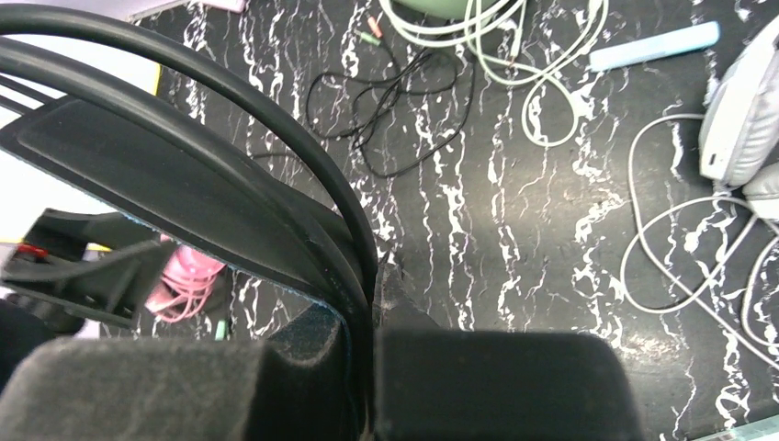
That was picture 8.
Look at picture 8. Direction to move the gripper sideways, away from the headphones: left.
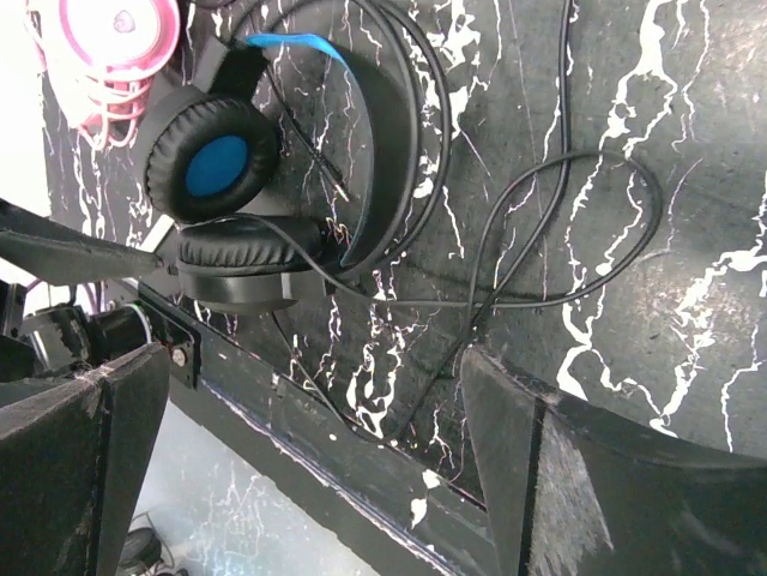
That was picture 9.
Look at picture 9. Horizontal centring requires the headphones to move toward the right.
